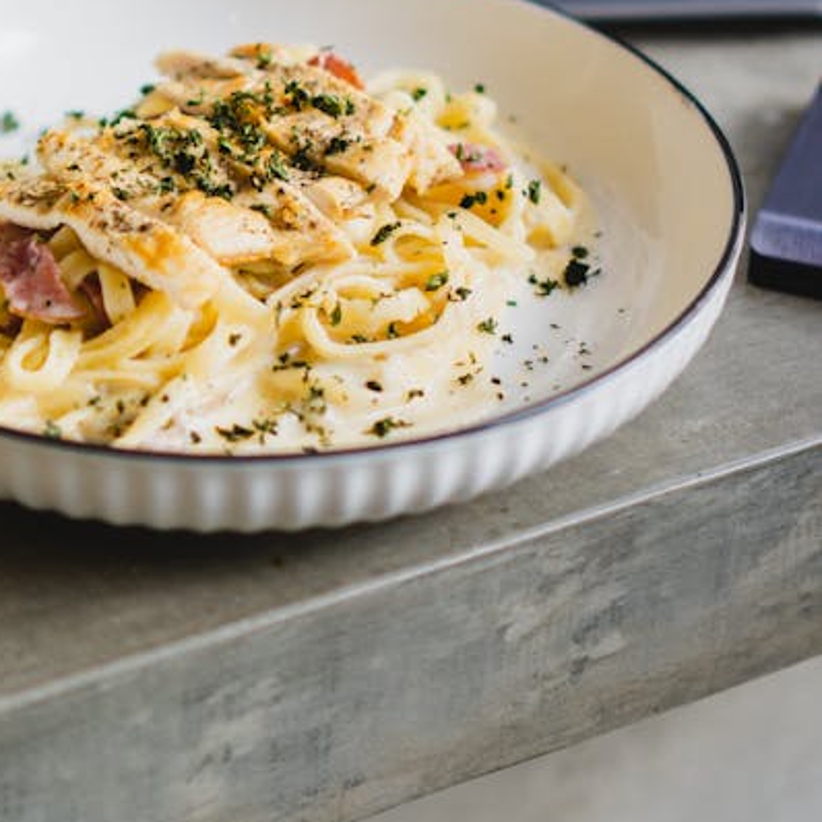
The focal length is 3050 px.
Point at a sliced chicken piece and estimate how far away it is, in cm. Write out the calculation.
Pixel: (197, 188)
Opposite edges: (52, 131), (350, 250)
Size in pixels = √((350 − 52)² + (250 − 131)²) = 321 px
Physical size ≈ 6.7 cm
Distance from the camera = focal length × physical size / size in pixels = 3050 × 6.7 / 321 = 63.7 cm
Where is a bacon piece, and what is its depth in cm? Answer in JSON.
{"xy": [27, 273], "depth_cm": 62.6}
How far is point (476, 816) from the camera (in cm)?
90.9
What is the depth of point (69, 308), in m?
0.621
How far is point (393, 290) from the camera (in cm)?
64.2
